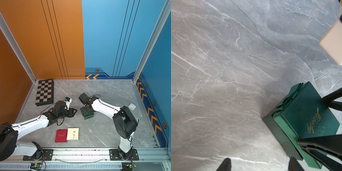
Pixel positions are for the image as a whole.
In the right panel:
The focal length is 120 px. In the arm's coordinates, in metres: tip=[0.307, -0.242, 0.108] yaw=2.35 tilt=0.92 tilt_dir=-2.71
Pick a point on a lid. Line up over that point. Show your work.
Lid: at (305, 114)
Where the gripper would land: (235, 156)
Gap right in the image ≈ 0.082 m
Gap up in the image ≈ 0.051 m
Image right, in the arm's axes = (cos(yaw), sin(yaw)) = (cos(2.35), sin(2.35)) = (-0.703, 0.711)
Image up, in the arm's axes = (-sin(yaw), cos(yaw)) = (-0.711, -0.703)
Move = gap right × image right + gap up × image up = 0.082 × (-0.703, 0.711) + 0.051 × (-0.711, -0.703) = (-0.094, 0.022) m
New position = tip + move = (0.307, -0.242) + (-0.094, 0.022) = (0.213, -0.220) m
Distance to move = √((-0.094)² + 0.022²) = 0.097 m
Already lined up (within 0.02 m)? 0.097 ≥ 0.02, so no
